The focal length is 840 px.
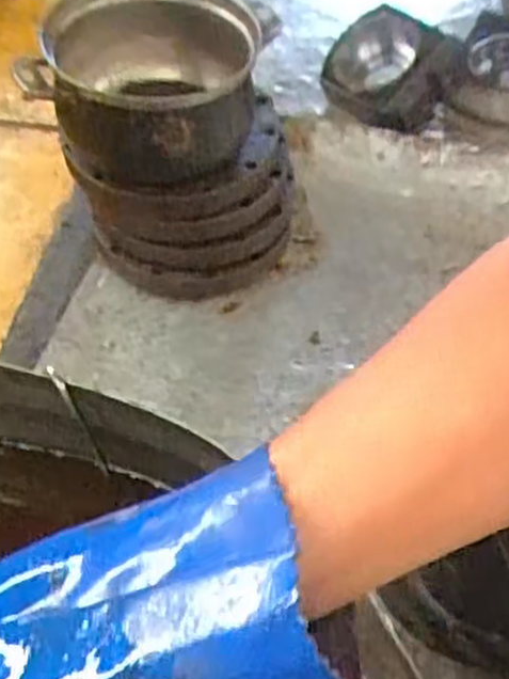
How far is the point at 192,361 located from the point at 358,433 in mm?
783

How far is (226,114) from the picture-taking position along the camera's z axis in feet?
3.162

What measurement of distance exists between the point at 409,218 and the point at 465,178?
4.15 inches

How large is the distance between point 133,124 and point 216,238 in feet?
0.631

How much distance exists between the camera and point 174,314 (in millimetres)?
1108

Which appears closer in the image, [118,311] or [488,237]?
[118,311]

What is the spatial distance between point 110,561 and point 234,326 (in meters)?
0.838

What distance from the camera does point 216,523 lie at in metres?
0.253

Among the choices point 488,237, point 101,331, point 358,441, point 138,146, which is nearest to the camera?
point 358,441

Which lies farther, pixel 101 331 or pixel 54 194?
pixel 54 194

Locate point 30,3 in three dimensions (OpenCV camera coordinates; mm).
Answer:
(-428, -639, 1669)

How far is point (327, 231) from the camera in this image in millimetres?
1205

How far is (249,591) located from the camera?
0.218m

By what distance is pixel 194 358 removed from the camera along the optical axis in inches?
41.03

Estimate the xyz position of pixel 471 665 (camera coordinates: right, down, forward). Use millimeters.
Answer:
(199, 299, 752)

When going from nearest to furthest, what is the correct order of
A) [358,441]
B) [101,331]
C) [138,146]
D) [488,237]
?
[358,441] < [138,146] < [101,331] < [488,237]

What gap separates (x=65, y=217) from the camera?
1.187 metres

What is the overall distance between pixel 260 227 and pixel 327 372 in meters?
0.204

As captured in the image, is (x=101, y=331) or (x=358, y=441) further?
(x=101, y=331)

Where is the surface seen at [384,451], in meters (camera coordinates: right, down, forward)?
(0.041, 0.035, 0.261)

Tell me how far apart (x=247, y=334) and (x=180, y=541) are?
0.832m

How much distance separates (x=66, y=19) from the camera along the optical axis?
1086mm

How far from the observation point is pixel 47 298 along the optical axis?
1094 millimetres
